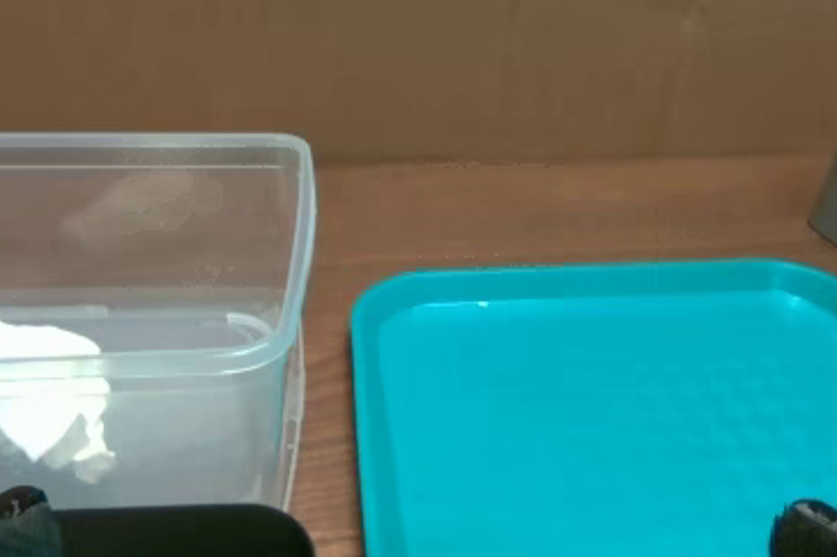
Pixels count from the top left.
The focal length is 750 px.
Hey, is the teal tray at pixel (608, 408) within 6.9 inches of your fingertips right now?
A. Yes B. No
B.
